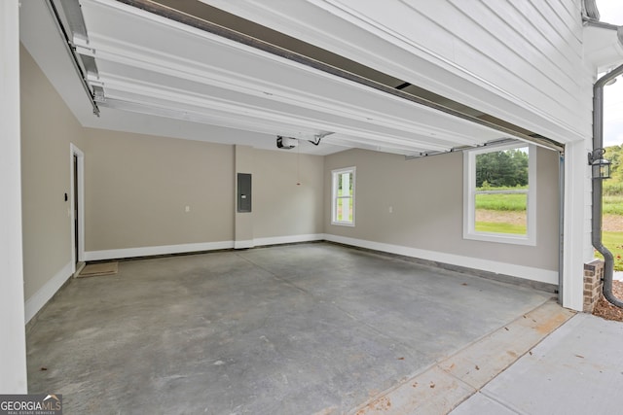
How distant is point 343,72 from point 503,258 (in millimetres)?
4192

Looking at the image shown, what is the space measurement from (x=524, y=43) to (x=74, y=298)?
5.53m

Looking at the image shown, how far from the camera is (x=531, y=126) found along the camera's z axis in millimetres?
2559

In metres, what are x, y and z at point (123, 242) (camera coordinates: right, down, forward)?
(-4.04, 0.75, 5.65)

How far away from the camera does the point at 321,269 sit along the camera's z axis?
4980 mm

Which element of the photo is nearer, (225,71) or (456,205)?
(225,71)

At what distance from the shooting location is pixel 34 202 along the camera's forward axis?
2.81 m

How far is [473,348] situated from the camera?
234 cm

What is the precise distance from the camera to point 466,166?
183 inches

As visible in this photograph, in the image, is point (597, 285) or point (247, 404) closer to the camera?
point (247, 404)

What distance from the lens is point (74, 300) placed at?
3.37 meters

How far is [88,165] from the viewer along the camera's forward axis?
5.33 meters

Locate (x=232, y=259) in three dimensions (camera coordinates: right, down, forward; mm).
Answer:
(-1761, 1145, 5848)

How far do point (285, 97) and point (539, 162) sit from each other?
3.90 m

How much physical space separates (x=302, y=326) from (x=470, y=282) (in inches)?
120

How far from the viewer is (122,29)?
5.15 ft

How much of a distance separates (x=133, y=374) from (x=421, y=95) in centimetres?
359

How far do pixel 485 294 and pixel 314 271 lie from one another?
2.63 m

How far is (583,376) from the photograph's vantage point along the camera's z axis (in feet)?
6.55

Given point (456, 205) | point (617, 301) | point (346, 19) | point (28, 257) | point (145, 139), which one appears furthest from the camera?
point (145, 139)

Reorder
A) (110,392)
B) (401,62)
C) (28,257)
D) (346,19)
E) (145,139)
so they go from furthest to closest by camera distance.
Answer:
(145,139)
(28,257)
(110,392)
(401,62)
(346,19)

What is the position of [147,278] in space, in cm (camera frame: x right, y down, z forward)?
(-273, 118, 439)

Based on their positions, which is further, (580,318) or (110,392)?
(580,318)
